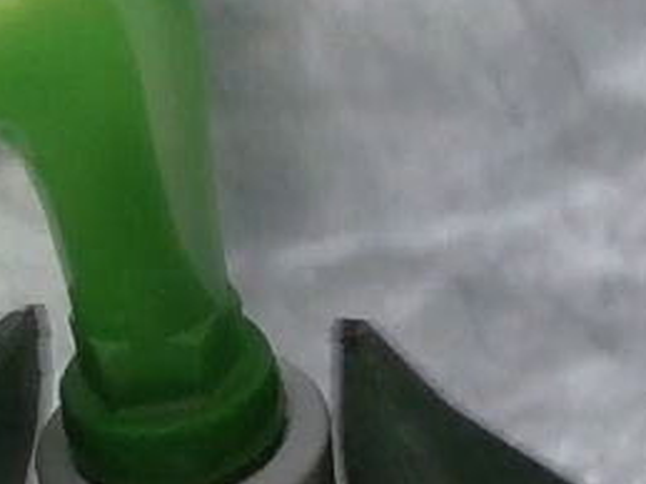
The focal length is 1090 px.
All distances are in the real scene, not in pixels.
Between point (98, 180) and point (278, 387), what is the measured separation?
39mm

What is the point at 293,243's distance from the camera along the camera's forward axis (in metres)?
0.17

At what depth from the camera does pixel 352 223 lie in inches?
6.61

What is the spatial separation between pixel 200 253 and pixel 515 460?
0.139 feet

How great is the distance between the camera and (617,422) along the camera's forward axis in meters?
0.21

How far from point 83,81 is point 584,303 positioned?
0.11 m

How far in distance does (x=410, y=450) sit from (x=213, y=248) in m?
0.04

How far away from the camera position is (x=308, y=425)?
13.7 cm

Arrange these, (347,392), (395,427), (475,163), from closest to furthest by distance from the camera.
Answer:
(395,427), (347,392), (475,163)

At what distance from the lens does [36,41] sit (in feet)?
0.33

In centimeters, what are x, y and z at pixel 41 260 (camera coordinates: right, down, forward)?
(-4.3, 0.3, 16.1)

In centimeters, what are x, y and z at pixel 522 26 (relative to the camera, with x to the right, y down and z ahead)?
(2.7, -3.0, 15.1)

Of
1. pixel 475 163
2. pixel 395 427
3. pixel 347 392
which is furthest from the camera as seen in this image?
pixel 475 163

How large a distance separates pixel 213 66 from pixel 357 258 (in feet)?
0.14

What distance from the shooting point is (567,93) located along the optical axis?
160mm

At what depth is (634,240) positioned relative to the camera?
182 mm

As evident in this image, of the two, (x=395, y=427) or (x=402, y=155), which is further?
(x=402, y=155)

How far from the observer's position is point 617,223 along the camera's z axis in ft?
0.58

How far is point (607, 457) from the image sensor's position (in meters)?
0.22

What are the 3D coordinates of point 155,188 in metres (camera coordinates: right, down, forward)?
(-0.018, -0.006, 0.113)

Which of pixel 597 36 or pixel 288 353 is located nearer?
pixel 597 36
